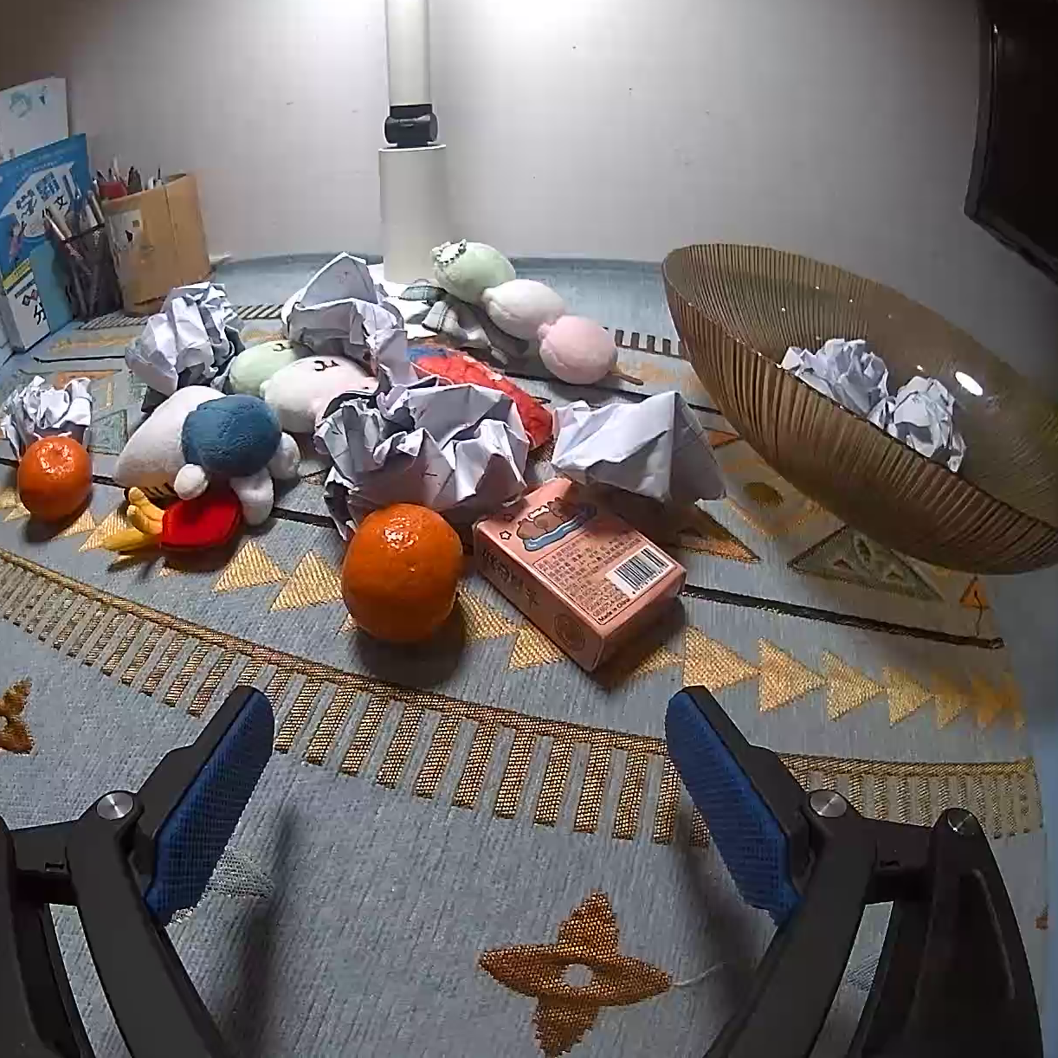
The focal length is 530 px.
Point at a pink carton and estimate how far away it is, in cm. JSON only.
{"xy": [582, 575], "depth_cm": 15.2}
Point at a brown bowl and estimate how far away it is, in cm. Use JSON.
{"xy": [808, 298], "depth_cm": 27.0}
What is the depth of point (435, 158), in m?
0.279
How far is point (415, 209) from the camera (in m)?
0.301
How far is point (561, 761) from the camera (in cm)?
13.3
